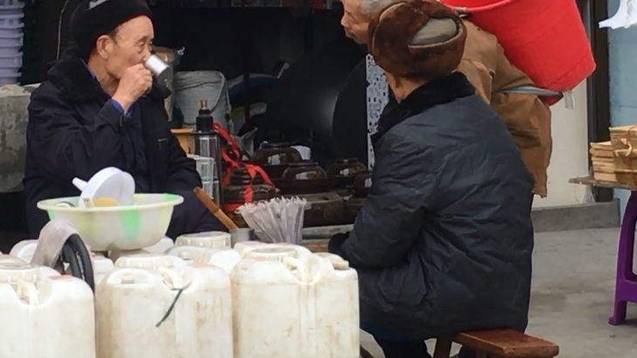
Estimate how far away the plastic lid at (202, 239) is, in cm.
471.1
